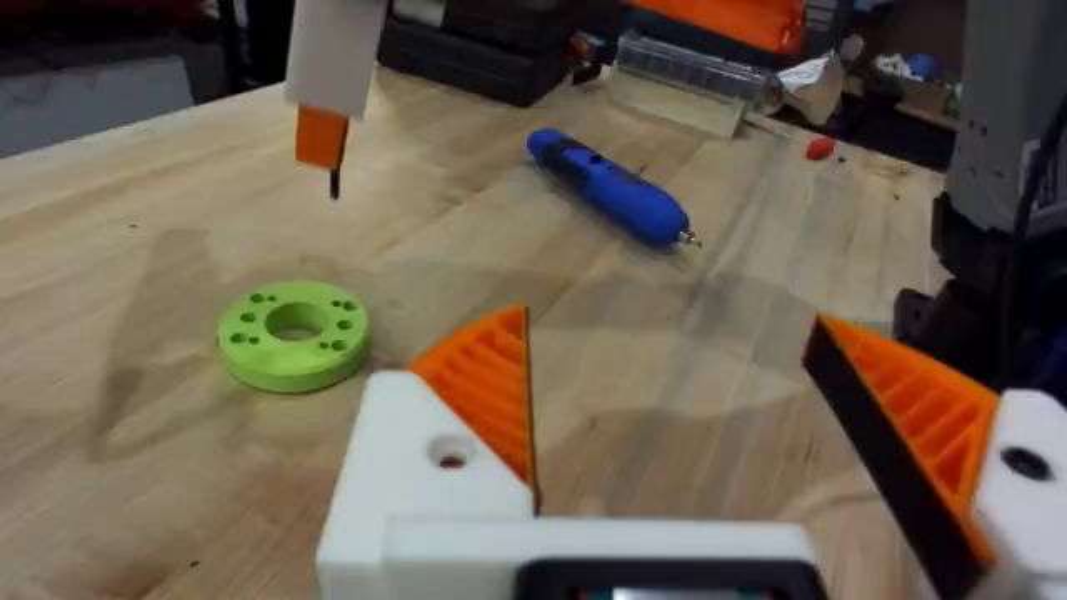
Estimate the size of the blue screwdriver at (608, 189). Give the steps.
Actual span ≈ 21.3 cm
Opposite edges: (527, 140), (701, 245)
Apparent span = √((701 − 527)² + (245 − 140)²) = 203 px
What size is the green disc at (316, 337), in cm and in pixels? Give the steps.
Actual span ≈ 8.5 cm
Opposite edges: (219, 337), (369, 337)
Apparent span = 369 − 219 = 150 px
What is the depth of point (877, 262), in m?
0.601
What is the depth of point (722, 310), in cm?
49.3
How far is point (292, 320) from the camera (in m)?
0.392
